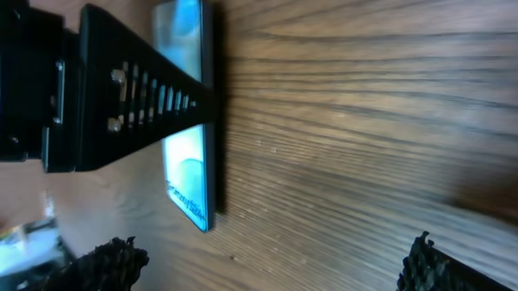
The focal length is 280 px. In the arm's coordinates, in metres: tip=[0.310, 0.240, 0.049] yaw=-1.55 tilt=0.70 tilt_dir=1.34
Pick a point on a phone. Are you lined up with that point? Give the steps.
Phone: at (183, 17)
Where the gripper would land, going straight down: (350, 199)
Offset right in the picture ≈ -0.119 m
Offset up in the picture ≈ 0.096 m
Picture right, in the arm's axes = (cos(yaw), sin(yaw)) = (cos(-1.55), sin(-1.55)) = (0.021, -1.000)
Picture up, in the arm's axes = (-sin(yaw), cos(yaw)) = (1.000, 0.021)
Move = offset right × picture right + offset up × picture up = -0.119 × (0.021, -1.000) + 0.096 × (1.000, 0.021) = (0.094, 0.121) m
Goal = tip + move = (0.310, 0.240) + (0.094, 0.121) = (0.404, 0.361) m
Length of the move = √(0.094² + 0.121²) = 0.153 m
Lined up (within 0.02 m)? 0.153 ≥ 0.02, so no
